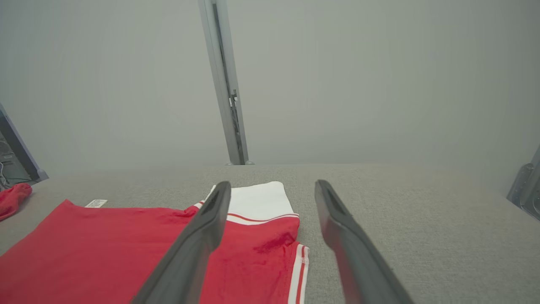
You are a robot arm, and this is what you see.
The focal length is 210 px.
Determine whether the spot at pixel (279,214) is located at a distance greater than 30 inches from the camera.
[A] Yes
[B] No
B
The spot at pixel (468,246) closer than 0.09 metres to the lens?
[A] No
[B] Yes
A
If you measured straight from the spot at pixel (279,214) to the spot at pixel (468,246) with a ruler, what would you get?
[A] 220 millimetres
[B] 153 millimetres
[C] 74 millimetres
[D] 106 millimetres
A
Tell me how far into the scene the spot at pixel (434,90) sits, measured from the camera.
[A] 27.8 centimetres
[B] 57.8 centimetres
B
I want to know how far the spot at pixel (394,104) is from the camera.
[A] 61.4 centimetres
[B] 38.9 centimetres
A
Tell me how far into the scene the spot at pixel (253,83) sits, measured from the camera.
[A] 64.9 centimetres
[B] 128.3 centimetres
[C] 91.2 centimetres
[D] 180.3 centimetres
A
